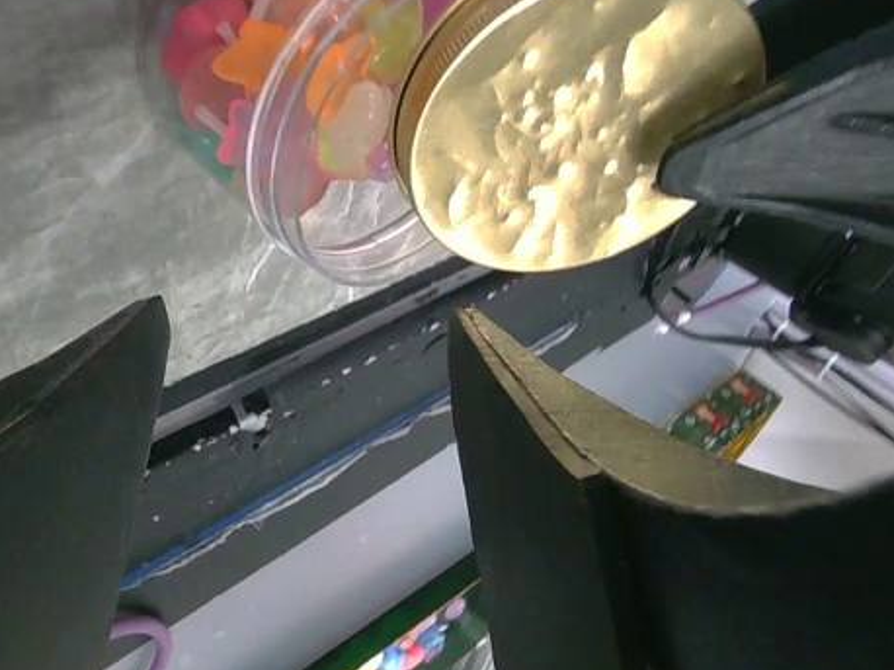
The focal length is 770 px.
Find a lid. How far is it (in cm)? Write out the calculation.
Location: (553, 86)
Edge pixels: (408, 195), (744, 8)
Span in pixels = sqrt((744 - 408)^2 + (195 - 8)^2) = 385 px
Actual span ≈ 7.7 cm
Distance = focal length * actual span / span in pixels = 770 * 7.7 / 385 = 15.4 cm
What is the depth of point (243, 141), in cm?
15.8
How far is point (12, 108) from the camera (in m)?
0.175
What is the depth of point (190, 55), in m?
0.167
